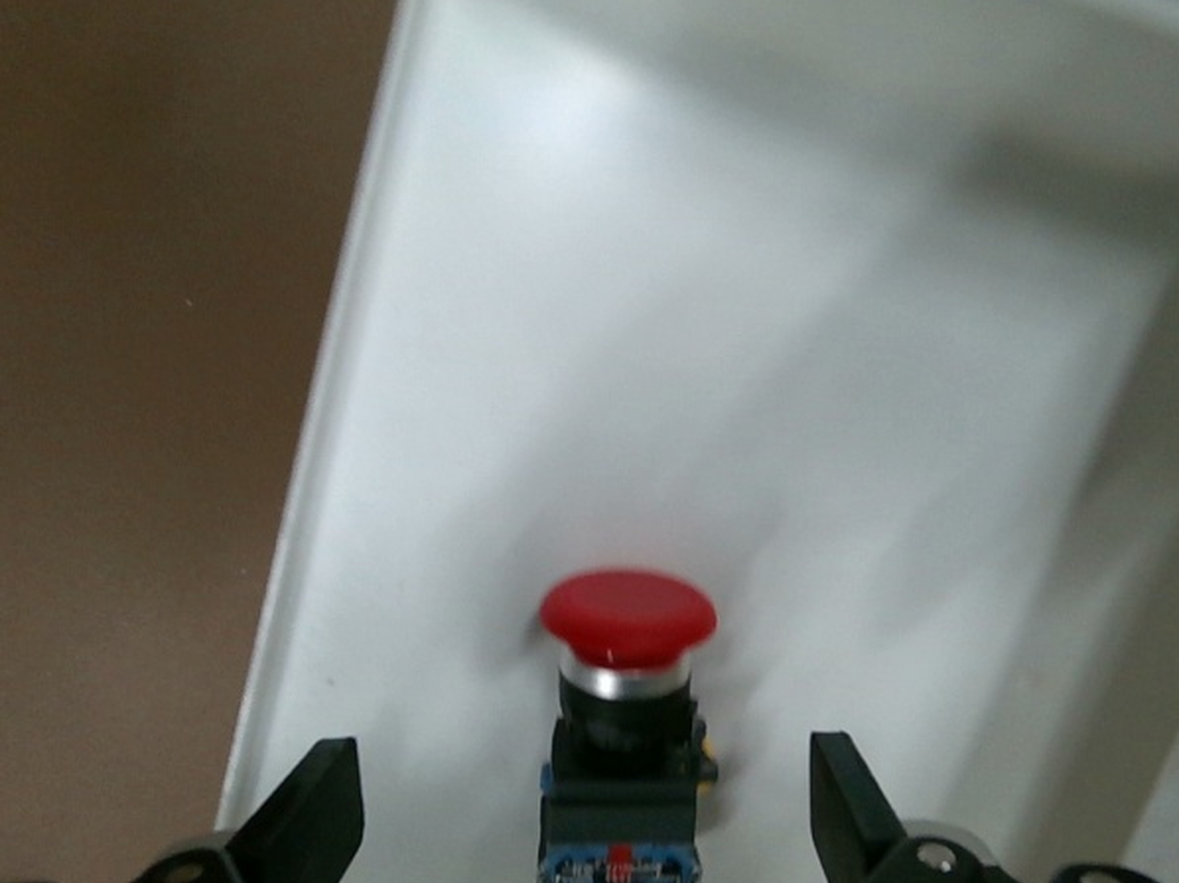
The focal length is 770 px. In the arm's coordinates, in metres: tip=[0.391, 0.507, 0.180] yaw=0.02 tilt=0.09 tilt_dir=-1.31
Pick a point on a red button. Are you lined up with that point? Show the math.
Red button: at (624, 619)
Where the gripper would land: (591, 637)
Gap right in the image ≈ 0.009 m
Gap up in the image ≈ 0.004 m
Image right, in the arm's axes = (cos(yaw), sin(yaw)) = (cos(0.02), sin(0.02)) = (1.000, 0.020)
Image up, in the arm's axes = (-sin(yaw), cos(yaw)) = (-0.020, 1.000)
Move = gap right × image right + gap up × image up = 0.009 × (1.000, 0.020) + 0.004 × (-0.020, 1.000) = (0.009, 0.004) m
Goal = tip + move = (0.391, 0.507) + (0.009, 0.004) = (0.400, 0.511) m
Length of the move = √(0.009² + 0.004²) = 0.010 m
Lined up (within 0.02 m)? 0.010 < 0.02, so yes
